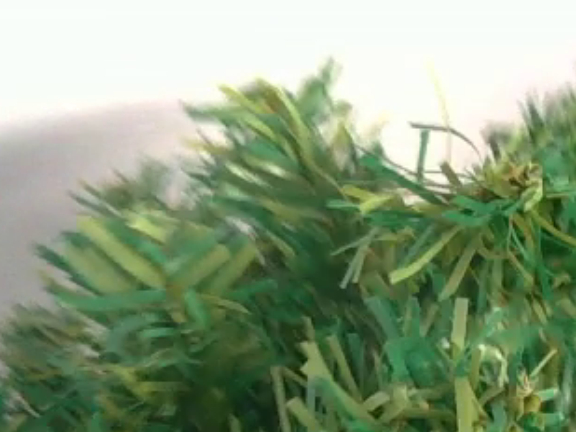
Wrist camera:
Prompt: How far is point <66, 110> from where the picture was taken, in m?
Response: 0.340

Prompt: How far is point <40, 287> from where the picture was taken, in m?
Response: 0.391

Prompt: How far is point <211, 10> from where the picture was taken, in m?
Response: 0.357

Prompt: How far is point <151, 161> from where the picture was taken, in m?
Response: 0.389

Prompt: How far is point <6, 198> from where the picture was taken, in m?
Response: 0.346

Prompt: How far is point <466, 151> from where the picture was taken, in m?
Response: 0.613

